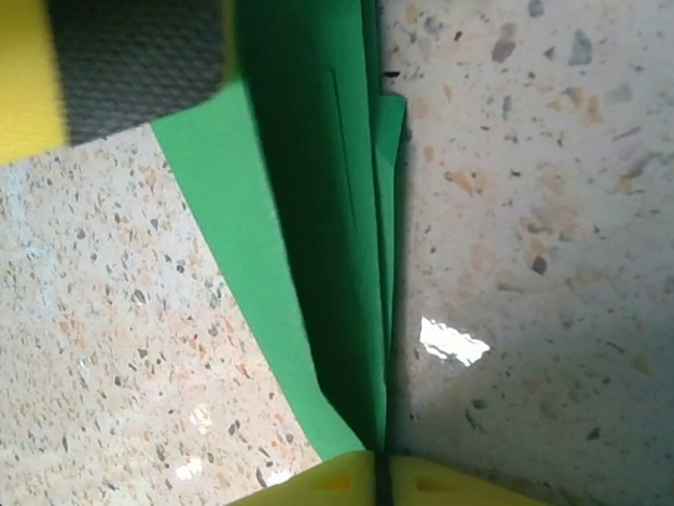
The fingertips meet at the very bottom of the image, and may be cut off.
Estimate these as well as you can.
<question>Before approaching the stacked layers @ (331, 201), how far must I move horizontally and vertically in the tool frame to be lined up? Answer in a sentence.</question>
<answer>You'd move 8 mm to the left and 43 mm up.</answer>
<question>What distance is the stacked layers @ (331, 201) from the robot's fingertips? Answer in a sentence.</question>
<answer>The stacked layers @ (331, 201) are 46 mm away.</answer>
